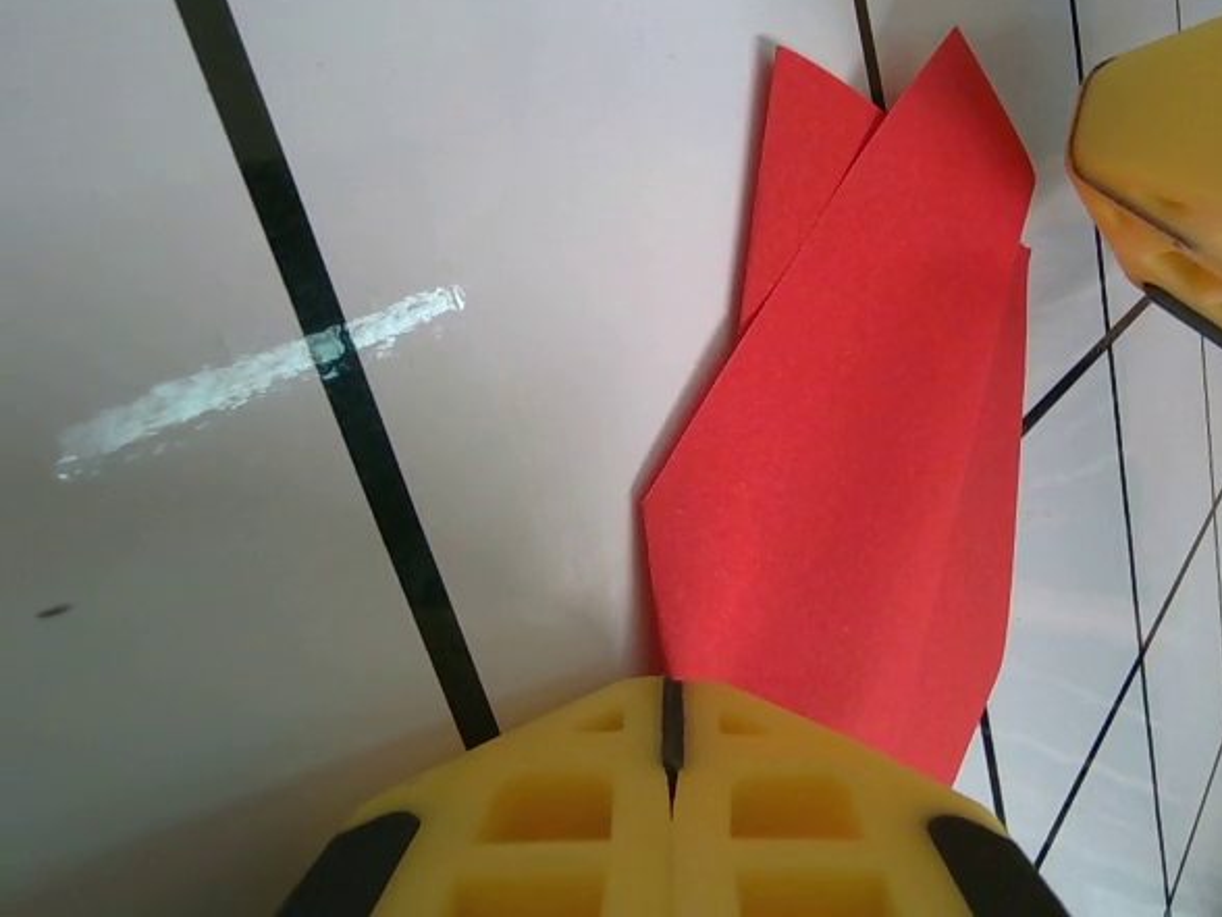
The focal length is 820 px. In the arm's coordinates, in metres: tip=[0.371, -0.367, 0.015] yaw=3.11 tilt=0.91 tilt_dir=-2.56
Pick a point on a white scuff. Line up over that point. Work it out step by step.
White scuff: pixel (271, 367)
Spot straight below the gripper: (638, 710)
Offset right in the picture ≈ -0.042 m
Offset up in the picture ≈ 0.039 m
Picture right, in the arm's axes = (cos(yaw), sin(yaw)) = (cos(3.11), sin(3.11)) = (-1.000, 0.032)
Picture up, in the arm's axes = (-sin(yaw), cos(yaw)) = (-0.032, -1.000)
Move = offset right × picture right + offset up × picture up = -0.042 × (-1.000, 0.032) + 0.039 × (-0.032, -1.000) = (0.041, -0.040) m
New position = tip + move = (0.371, -0.367) + (0.041, -0.040) = (0.412, -0.407) m
Distance to move = √(0.041² + (-0.040)²) = 0.057 m
Lined up to begin with (within 0.02 m)? 0.057 ≥ 0.02, so no
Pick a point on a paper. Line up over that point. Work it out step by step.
Paper: pixel (873, 460)
Spot straight below the gripper: (638, 710)
Offset right in the picture ≈ 0.046 m
Offset up in the picture ≈ 0.028 m
Picture right, in the arm's axes = (cos(yaw), sin(yaw)) = (cos(3.11), sin(3.11)) = (-1.000, 0.032)
Picture up, in the arm's axes = (-sin(yaw), cos(yaw)) = (-0.032, -1.000)
Move = offset right × picture right + offset up × picture up = 0.046 × (-1.000, 0.032) + 0.028 × (-0.032, -1.000) = (-0.047, -0.027) m
New position = tip + move = (0.371, -0.367) + (-0.047, -0.027) = (0.324, -0.394) m
Distance to move = √((-0.047)² + (-0.027)²) = 0.054 m
Lined up to begin with (within 0.02 m)? 0.054 ≥ 0.02, so no
